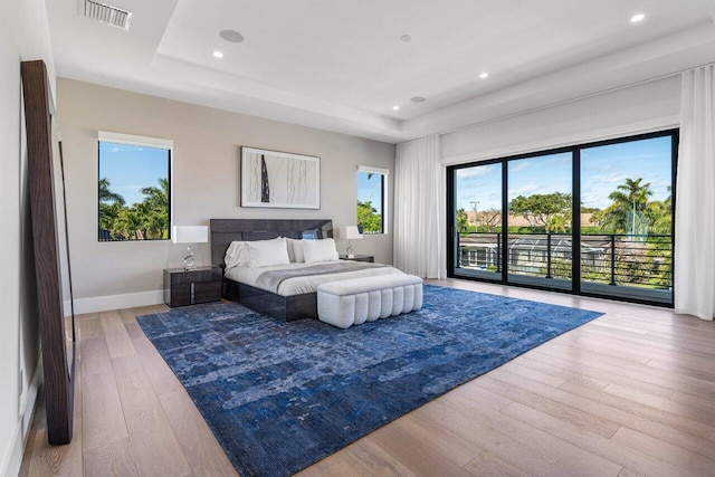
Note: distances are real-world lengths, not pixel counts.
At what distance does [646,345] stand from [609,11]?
2986 millimetres

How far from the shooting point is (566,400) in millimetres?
2260

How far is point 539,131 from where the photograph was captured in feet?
18.4

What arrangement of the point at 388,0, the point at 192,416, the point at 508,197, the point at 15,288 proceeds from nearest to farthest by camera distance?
the point at 15,288
the point at 192,416
the point at 388,0
the point at 508,197

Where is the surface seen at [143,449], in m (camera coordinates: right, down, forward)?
(-1.02, 1.00, 1.76)

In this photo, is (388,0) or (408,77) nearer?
(388,0)

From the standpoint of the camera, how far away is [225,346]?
3186 millimetres

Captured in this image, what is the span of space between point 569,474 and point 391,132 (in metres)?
6.00

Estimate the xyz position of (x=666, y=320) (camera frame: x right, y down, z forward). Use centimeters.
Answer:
(338, 89, 406)

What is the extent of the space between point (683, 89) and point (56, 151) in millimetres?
6527

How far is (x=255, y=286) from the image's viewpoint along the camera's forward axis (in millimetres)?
4473

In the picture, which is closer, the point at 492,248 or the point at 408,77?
the point at 408,77

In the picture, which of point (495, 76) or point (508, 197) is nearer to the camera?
point (495, 76)

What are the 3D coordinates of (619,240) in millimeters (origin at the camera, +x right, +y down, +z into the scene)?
(3685, 31, 5215)

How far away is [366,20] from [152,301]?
424cm

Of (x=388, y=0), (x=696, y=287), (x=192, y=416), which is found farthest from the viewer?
(x=696, y=287)

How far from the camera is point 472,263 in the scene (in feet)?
23.2

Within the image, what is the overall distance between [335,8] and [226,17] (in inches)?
40.5

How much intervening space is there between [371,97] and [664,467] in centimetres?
519

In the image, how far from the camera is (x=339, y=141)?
684cm

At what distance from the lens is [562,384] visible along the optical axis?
97.4 inches

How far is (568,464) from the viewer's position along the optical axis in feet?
5.45

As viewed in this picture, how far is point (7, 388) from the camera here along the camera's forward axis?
154cm
